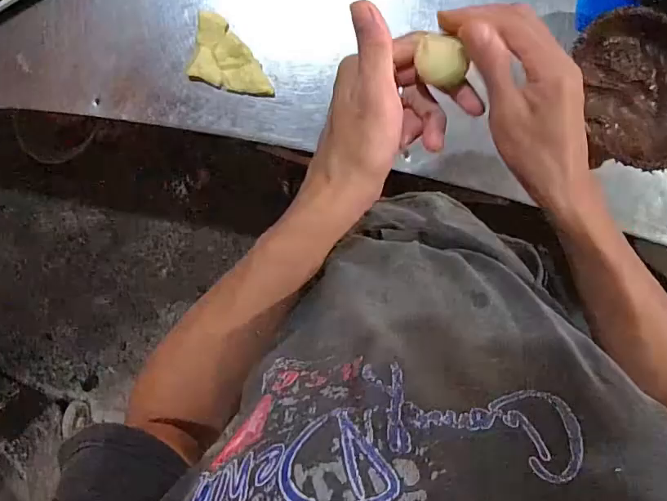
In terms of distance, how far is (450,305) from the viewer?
297 millimetres

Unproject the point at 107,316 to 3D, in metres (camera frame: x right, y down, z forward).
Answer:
(-0.712, 0.188, 1.445)

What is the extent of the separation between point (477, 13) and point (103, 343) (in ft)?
4.925

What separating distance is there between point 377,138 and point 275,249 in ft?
0.306

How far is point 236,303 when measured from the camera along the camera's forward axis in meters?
0.322

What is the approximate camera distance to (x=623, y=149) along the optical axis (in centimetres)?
52.3

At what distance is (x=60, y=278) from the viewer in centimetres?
143.8

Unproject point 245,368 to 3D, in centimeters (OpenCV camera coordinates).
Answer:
(-6.0, 7.7, 32.4)

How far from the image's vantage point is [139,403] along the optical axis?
0.356 metres

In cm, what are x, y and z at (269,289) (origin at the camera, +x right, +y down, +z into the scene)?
(-4.0, 2.4, 31.6)

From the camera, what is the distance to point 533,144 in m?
0.286

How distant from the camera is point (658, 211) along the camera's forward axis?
59.2 centimetres

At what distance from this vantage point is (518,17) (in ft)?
0.902

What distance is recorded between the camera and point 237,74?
0.566 m
